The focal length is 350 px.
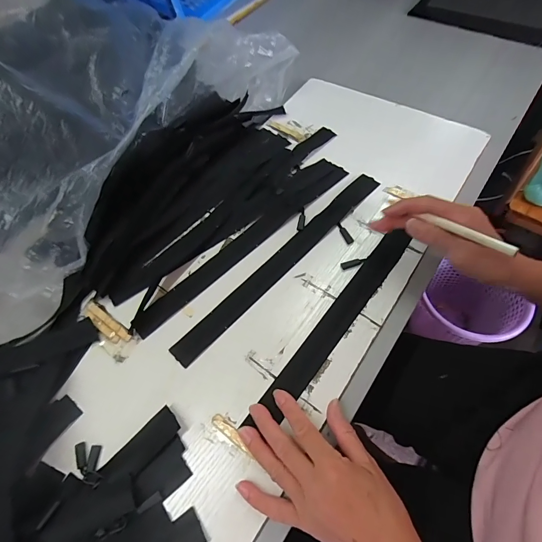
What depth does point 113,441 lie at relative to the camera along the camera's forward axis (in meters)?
0.34

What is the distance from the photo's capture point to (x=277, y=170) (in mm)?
503

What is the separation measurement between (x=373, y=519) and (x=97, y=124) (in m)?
0.52

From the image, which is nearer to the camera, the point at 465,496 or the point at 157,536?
the point at 157,536

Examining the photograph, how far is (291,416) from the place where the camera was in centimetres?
32.9

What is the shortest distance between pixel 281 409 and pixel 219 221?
9.98 inches

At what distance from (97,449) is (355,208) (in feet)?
1.33

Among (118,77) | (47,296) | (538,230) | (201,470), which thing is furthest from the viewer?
(538,230)

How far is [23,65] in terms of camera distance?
20.30 inches

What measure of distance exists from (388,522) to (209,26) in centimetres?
63.7

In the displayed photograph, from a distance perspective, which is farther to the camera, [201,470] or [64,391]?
[64,391]

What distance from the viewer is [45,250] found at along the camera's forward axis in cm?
39.9

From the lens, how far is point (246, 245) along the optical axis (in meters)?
0.45

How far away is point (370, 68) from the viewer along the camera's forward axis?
35.76 inches

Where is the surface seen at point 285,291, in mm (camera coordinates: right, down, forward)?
(18, 24, 413)

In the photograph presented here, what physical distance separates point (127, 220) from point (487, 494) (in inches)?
20.60

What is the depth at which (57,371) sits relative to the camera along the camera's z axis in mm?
378

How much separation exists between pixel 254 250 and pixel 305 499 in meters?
0.27

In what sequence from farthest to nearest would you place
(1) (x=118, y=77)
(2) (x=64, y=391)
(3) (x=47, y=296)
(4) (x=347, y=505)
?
1. (1) (x=118, y=77)
2. (3) (x=47, y=296)
3. (2) (x=64, y=391)
4. (4) (x=347, y=505)

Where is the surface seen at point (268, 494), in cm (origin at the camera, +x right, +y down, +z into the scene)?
(-0.2, 20.1, 31.2)

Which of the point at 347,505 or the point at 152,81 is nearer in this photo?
the point at 347,505

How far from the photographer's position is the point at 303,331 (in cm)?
38.9

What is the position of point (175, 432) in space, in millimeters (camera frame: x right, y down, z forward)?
(-95, 159, 342)
